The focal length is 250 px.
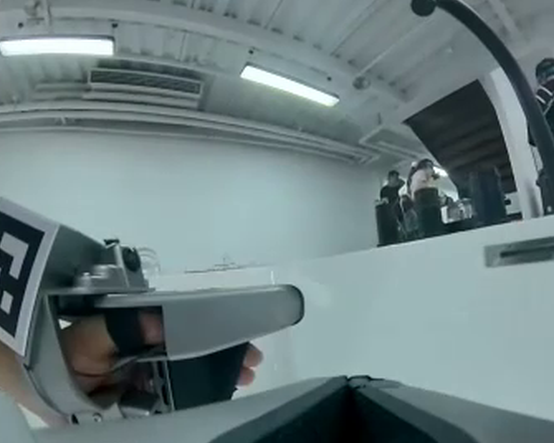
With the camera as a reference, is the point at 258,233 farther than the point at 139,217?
Yes

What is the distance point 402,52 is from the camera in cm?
230.7

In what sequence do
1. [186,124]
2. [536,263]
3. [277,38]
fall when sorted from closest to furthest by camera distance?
[536,263] < [277,38] < [186,124]

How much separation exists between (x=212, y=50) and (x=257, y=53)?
0.455 m

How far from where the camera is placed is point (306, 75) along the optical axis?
278.3 centimetres

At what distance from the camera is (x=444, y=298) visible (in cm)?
26.7

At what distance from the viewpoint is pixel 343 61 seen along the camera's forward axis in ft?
8.308

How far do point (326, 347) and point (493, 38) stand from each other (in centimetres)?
63.6

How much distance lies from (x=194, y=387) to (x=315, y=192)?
384.4cm

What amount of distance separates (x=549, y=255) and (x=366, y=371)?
1.186 ft

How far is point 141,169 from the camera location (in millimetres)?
3001

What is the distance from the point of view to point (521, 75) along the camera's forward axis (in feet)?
0.671

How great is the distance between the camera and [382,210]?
0.420 m

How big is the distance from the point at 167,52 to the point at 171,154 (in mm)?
1197

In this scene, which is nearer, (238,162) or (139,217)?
(139,217)

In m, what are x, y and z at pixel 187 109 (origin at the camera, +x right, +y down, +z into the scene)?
(-1.080, -1.301, 2.924)

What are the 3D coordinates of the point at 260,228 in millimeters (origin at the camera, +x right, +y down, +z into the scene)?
(-223, 97, 3406)

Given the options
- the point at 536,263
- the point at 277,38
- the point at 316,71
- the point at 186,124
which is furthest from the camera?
the point at 186,124

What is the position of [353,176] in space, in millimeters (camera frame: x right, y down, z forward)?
(1321, -836, 4303)

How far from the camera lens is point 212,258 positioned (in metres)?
3.084

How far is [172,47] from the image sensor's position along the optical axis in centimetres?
232.6

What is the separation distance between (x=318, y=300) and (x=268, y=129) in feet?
10.164

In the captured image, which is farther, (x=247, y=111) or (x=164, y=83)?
(x=247, y=111)
